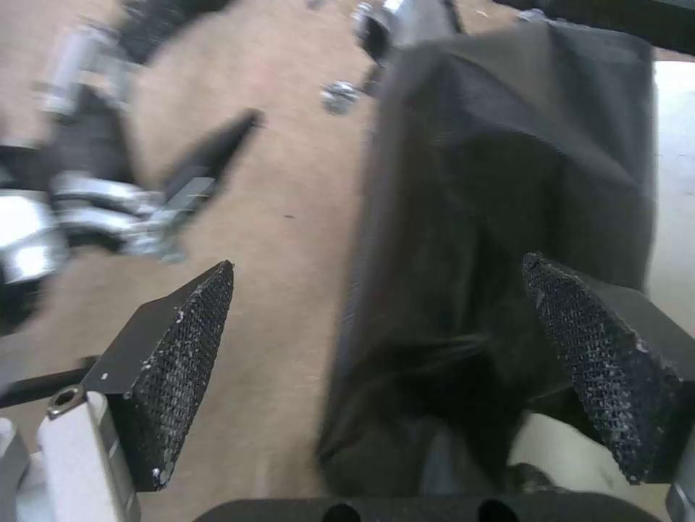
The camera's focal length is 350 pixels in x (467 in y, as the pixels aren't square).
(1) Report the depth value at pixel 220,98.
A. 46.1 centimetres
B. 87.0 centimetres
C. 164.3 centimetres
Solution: A
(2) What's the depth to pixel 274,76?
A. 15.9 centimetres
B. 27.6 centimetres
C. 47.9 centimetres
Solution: C
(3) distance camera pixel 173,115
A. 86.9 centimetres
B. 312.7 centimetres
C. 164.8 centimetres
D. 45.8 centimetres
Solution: D
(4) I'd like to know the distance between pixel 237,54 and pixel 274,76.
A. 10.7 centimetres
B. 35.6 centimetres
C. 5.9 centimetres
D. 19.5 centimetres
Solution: C
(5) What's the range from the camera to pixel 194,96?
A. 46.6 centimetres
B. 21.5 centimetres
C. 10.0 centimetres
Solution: A
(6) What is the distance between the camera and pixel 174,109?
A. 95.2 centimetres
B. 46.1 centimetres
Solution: B
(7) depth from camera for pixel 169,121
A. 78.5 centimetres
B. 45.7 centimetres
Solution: B
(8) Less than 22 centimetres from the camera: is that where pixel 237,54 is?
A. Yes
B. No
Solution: B
